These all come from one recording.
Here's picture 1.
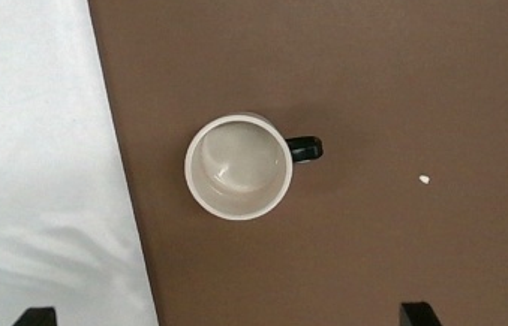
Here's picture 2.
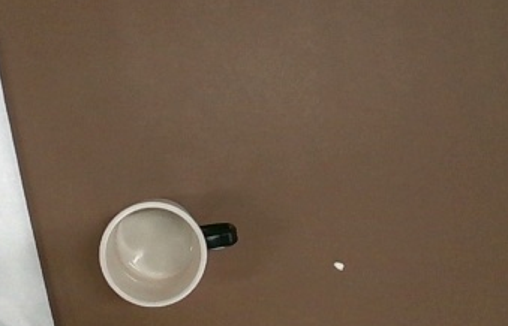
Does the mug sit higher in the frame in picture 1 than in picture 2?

yes

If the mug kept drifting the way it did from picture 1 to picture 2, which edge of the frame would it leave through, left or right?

left

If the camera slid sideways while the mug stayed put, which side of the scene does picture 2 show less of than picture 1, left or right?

left

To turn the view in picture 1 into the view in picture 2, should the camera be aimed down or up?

up

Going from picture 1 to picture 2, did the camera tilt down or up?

up

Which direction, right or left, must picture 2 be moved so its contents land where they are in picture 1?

right

